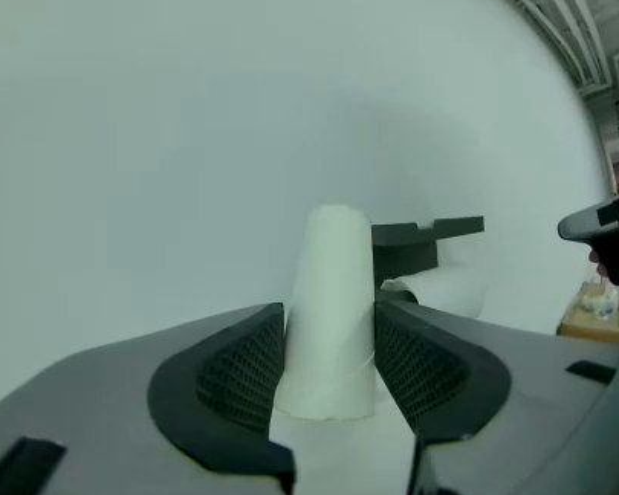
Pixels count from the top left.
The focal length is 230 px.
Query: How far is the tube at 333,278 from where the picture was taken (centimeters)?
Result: 12.3
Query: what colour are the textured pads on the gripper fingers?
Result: The textured pads are black.
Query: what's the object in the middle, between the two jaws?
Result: It's a white cylinder that looks like a roll.
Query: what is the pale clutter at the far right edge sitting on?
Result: on a wooden-looking surface
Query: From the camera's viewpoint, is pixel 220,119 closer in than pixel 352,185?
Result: Yep
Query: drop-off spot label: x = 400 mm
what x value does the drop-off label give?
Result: The label gives x as 400 mm.
